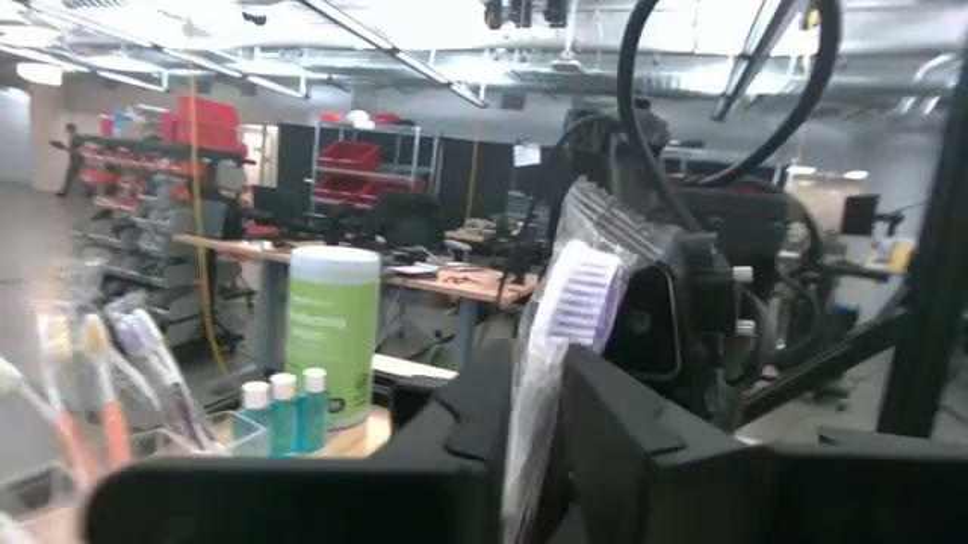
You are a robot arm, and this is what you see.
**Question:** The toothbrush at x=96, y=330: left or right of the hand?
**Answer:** left

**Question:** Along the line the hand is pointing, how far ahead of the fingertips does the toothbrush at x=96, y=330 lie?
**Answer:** approximately 21.0 cm

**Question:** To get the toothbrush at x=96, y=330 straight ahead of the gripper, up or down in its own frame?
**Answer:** down

